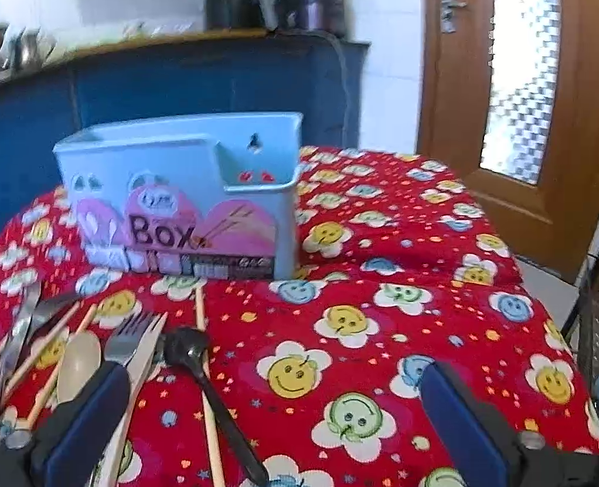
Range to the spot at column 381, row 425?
I'd say 15.4 centimetres.
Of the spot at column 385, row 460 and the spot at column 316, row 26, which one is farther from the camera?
Probably the spot at column 316, row 26.
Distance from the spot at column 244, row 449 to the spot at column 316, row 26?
The distance is about 151.9 centimetres.
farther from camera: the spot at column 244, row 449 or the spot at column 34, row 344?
The spot at column 34, row 344.
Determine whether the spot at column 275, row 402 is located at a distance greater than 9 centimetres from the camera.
yes
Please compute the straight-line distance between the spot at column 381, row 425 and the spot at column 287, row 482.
Around 5.3 centimetres.
